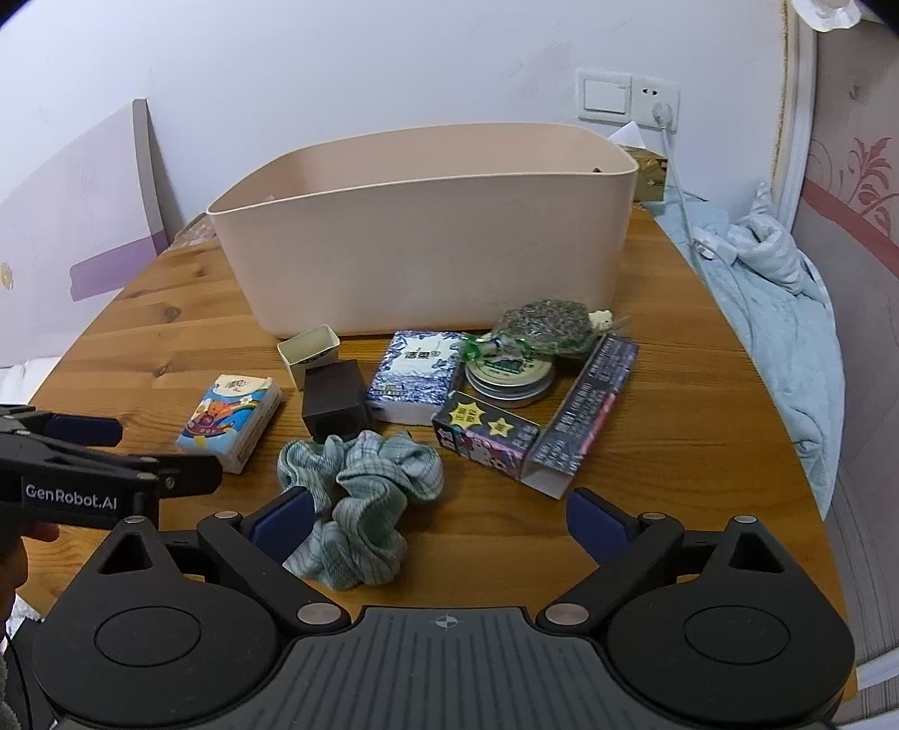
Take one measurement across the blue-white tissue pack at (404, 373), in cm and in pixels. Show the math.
Actual size ≈ 4.8 cm
Opposite edges: (377, 369), (455, 383)
Size in the image = √((455 - 377)² + (383 - 369)²) = 79 px
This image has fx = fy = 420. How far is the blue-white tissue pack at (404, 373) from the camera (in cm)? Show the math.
Depth = focal length · actual size / size in the image = 420 · 4.8 / 79 = 25.5 cm
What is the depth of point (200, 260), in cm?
47.9
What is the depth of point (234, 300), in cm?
38.0
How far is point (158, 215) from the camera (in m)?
0.63
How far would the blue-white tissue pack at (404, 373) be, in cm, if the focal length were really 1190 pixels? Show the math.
Depth = focal length · actual size / size in the image = 1190 · 4.8 / 79 = 72.3 cm
